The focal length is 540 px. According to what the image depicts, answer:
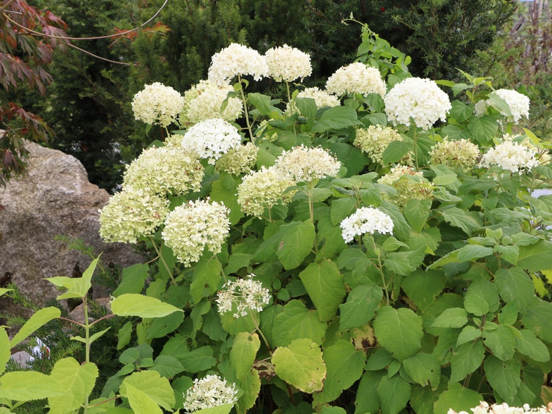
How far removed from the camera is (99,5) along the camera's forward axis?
5870mm

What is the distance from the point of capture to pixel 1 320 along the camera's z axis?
4341mm

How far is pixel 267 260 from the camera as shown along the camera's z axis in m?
1.94

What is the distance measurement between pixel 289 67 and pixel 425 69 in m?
1.97

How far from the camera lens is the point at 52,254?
173 inches

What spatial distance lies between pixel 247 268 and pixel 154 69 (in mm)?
2549

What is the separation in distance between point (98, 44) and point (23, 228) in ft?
7.32

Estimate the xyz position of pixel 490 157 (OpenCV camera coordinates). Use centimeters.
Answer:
(82, -19, 209)

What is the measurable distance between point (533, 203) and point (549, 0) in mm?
14311

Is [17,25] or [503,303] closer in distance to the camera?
[503,303]

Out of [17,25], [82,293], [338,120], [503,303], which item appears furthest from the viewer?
[17,25]

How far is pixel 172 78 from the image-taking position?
4013mm

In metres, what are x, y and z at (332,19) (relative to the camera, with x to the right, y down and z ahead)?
(0.43, -1.43, 4.15)

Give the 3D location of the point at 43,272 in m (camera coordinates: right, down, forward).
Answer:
(-1.90, 0.53, 4.44)

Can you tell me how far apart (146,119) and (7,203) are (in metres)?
2.49

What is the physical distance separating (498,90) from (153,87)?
159cm

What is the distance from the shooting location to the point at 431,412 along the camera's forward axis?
1.68m

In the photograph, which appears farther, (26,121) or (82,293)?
(26,121)

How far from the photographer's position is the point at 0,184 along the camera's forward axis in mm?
3509

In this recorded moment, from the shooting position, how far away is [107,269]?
11.6 feet

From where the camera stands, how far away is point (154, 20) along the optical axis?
458 cm

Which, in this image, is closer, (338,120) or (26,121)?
(338,120)

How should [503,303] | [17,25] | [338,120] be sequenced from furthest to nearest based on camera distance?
[17,25] → [338,120] → [503,303]
